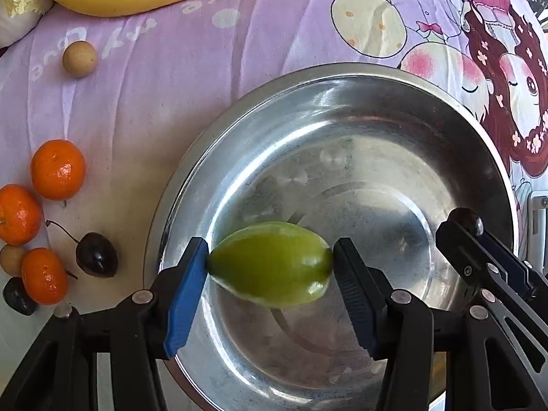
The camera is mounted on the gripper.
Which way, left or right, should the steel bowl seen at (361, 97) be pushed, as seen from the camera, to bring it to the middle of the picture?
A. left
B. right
A
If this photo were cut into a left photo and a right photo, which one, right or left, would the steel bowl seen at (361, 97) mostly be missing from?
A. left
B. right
A
